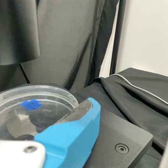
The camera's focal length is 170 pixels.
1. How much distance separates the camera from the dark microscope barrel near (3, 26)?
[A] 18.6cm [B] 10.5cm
[B] 10.5cm
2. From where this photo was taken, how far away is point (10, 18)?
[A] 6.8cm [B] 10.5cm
[B] 10.5cm
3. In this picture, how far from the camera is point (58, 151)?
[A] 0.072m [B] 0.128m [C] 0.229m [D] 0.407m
[A] 0.072m
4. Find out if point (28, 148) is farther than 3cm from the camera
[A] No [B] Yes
[B] Yes
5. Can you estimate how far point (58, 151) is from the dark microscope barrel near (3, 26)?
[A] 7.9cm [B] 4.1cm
[A] 7.9cm
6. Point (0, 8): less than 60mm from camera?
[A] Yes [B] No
[B] No
